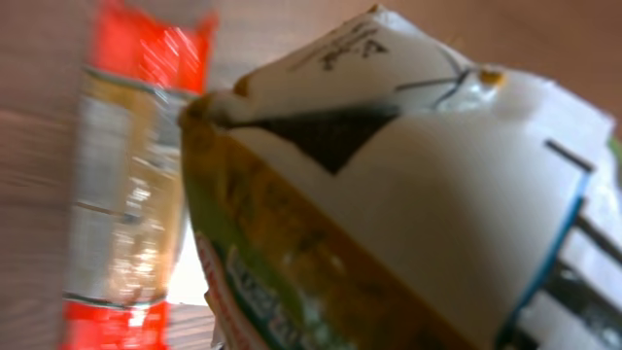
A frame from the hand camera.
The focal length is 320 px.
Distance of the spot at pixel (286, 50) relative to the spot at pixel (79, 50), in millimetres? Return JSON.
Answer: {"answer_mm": 168}
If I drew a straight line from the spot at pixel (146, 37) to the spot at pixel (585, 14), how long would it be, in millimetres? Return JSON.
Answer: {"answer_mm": 547}
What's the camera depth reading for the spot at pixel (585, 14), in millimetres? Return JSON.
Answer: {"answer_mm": 428}
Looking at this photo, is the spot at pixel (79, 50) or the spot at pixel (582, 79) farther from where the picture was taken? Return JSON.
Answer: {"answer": "spot at pixel (582, 79)"}
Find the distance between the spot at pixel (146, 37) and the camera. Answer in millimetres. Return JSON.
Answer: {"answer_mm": 225}
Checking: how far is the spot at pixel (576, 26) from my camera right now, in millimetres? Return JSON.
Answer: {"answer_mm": 428}
